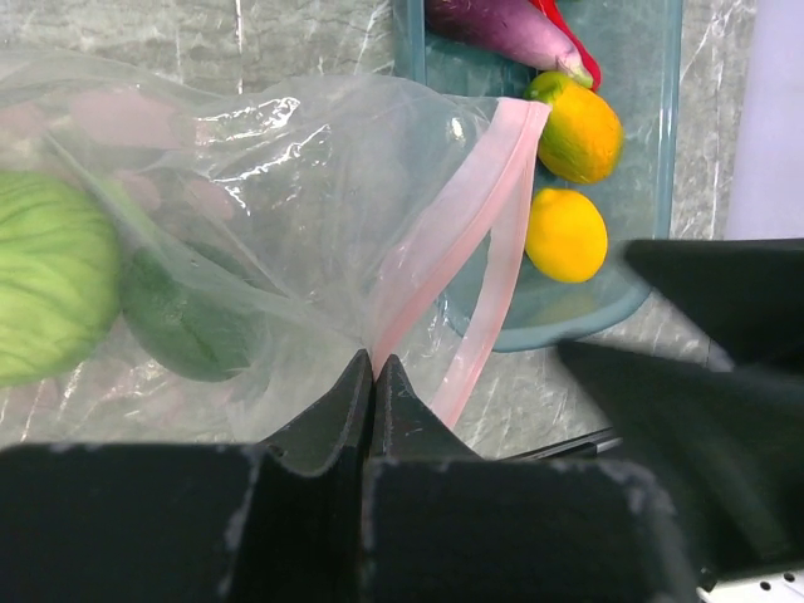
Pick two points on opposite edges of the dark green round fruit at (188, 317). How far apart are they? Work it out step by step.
Physical size ~ 5.1 cm
Edge pixels: (162, 364), (203, 292)
Size in the image = sqrt((203 - 162)**2 + (364 - 292)**2) = 83 px
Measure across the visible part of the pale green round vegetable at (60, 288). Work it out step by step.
Physical size ~ 9.3 cm
Edge pixels: (60, 181), (60, 372)
Size in the image = 372 - 181 = 191 px
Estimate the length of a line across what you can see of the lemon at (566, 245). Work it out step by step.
Physical size ~ 7.5 cm
Edge pixels: (561, 280), (574, 190)
Size in the image = sqrt((574 - 561)**2 + (280 - 190)**2) = 91 px
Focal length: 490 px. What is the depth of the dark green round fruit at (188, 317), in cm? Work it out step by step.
Depth = focal length * physical size / size in the image = 490 * 5.1 / 83 = 30.1 cm
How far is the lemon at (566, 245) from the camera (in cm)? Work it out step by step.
Depth = focal length * physical size / size in the image = 490 * 7.5 / 91 = 40.4 cm
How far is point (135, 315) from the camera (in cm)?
28.0
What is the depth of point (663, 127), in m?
0.52
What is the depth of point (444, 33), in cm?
35.0
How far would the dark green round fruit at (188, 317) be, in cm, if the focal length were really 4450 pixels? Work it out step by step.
Depth = focal length * physical size / size in the image = 4450 * 5.1 / 83 = 273.4 cm
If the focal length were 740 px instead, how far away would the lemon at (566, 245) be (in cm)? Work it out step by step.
Depth = focal length * physical size / size in the image = 740 * 7.5 / 91 = 61.0 cm
